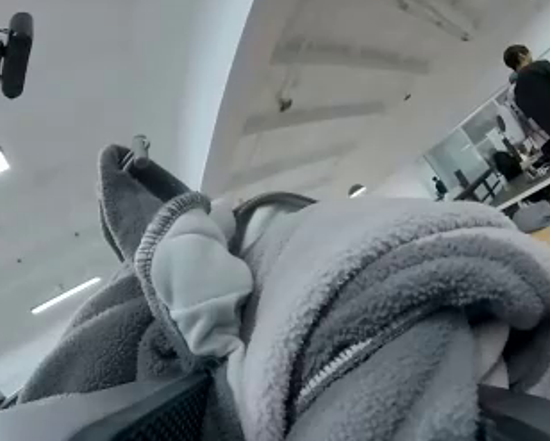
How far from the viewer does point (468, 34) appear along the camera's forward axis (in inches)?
167.02

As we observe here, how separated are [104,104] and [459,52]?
664.1 cm

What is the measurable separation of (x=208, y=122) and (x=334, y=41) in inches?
106.73

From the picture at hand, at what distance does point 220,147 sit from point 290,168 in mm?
4354

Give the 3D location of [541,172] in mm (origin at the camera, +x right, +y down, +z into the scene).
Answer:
(2304, -481, 1698)

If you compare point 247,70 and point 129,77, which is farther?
point 129,77

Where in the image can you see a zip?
[333,368]

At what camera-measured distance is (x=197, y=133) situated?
1.772m

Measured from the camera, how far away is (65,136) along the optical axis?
7.882 ft

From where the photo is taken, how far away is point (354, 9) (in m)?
2.803

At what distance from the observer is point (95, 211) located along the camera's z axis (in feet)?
12.306

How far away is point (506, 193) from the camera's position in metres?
2.129

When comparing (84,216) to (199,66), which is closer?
(199,66)

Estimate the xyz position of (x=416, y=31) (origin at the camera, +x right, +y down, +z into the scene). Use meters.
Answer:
(2.252, -3.213, 3.651)

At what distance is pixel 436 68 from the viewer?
5.082m

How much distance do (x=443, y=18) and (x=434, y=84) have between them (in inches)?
80.87

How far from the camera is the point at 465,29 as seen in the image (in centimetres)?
396.7

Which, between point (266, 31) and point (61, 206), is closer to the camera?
point (266, 31)
